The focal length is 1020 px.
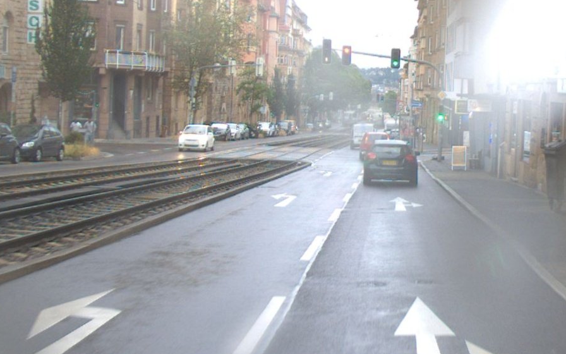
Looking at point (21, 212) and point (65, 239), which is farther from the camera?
point (21, 212)

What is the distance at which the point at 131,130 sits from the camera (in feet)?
243

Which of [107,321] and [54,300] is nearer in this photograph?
[107,321]

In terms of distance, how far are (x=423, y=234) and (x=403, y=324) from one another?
24.2ft

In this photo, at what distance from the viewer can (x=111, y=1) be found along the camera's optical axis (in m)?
72.7

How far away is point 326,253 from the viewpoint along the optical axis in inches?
520

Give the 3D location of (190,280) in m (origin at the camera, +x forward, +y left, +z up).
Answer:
(10.57, 0.92, -1.00)

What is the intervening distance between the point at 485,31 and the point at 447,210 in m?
28.3

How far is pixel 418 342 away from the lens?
7605mm

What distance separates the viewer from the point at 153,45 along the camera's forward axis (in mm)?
78935

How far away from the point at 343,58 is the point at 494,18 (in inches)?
467

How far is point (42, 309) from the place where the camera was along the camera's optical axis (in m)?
9.05

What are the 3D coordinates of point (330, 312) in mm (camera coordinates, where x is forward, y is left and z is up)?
(8850, -413, -1111)

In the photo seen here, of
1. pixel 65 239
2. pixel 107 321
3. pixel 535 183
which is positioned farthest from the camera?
pixel 535 183

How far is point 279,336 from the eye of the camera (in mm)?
7844

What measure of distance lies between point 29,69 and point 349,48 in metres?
16.5

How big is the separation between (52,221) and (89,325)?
31.3 feet

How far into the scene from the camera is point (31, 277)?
35.8 feet

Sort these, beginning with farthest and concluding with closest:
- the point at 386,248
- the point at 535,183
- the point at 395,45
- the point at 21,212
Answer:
the point at 395,45 > the point at 535,183 > the point at 21,212 > the point at 386,248

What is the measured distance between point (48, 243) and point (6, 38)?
39.7 meters

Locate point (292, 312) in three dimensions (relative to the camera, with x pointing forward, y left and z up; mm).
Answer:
(8832, -91, -1103)

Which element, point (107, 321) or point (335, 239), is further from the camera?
point (335, 239)

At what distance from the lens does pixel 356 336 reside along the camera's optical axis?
26.0ft
